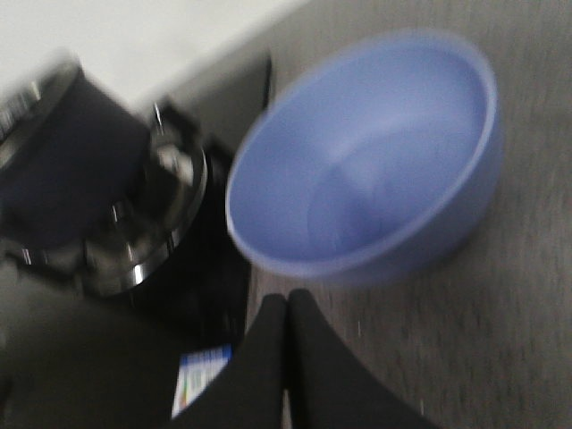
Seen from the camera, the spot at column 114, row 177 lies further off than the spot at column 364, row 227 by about 7.8 centimeters.
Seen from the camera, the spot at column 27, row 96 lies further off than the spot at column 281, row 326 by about 24.2 centimeters.
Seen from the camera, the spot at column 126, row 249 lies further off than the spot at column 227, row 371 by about 32.0 centimeters.
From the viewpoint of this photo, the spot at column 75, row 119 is 31.8 centimeters away.
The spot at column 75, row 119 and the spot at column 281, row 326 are 28.5 centimeters apart.
